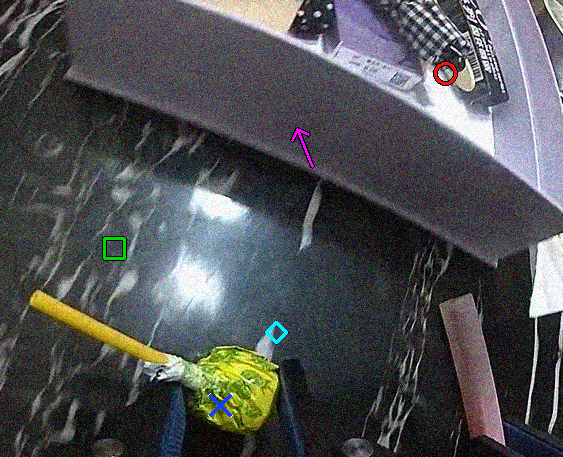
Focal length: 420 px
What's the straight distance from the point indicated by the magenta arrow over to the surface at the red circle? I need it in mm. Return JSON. {"result_mm": 140}
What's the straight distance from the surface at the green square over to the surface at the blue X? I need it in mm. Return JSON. {"result_mm": 69}
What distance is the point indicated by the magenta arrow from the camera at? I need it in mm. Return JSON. {"result_mm": 151}
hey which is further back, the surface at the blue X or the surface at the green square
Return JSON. {"result": "surface at the green square"}
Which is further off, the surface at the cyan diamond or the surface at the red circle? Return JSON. {"result": "surface at the red circle"}
